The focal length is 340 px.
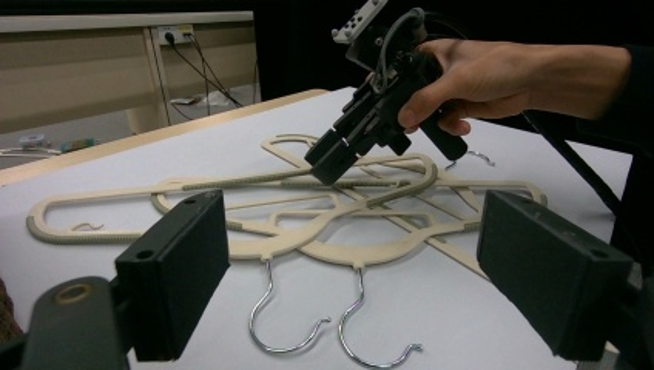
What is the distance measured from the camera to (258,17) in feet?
4.358

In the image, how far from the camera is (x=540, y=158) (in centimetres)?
45.4

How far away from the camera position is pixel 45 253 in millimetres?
273

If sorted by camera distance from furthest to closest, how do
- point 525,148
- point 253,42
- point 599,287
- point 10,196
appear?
point 253,42 → point 525,148 → point 10,196 → point 599,287

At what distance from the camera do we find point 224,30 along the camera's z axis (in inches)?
65.19

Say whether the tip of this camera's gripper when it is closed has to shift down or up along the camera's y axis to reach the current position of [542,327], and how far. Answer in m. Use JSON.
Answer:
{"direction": "down", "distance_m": 0.025}

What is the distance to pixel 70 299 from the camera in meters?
0.059

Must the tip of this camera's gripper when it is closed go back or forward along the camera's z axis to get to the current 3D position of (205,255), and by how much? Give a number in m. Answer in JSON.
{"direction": "back", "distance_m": 0.029}

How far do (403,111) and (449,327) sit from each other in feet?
0.554

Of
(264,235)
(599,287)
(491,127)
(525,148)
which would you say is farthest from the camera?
(491,127)

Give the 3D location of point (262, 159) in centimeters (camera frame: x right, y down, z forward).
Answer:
(-8.2, -3.3, 42.8)

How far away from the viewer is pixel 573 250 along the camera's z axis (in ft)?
0.222

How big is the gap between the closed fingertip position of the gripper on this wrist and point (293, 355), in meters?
0.139

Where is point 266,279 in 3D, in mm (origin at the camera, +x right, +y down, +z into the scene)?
(-47, 73, 258)

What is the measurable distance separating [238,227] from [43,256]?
0.507ft

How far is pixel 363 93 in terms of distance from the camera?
0.325m

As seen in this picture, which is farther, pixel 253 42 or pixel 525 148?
pixel 253 42

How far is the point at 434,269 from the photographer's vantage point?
27.4 cm

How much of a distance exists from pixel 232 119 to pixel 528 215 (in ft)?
1.894

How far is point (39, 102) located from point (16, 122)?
0.114 m

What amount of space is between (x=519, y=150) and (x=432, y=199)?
0.668ft

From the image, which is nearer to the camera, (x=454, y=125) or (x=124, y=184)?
(x=454, y=125)

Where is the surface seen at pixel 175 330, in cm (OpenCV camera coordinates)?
(-3.2, 3.0, 6.9)

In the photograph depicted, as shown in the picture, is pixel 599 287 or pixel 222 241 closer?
pixel 599 287

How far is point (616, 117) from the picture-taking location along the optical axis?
281 millimetres

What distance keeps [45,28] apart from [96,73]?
0.698ft

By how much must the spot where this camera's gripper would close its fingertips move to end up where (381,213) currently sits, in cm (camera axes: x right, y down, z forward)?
(4.4, 2.1, 21.9)
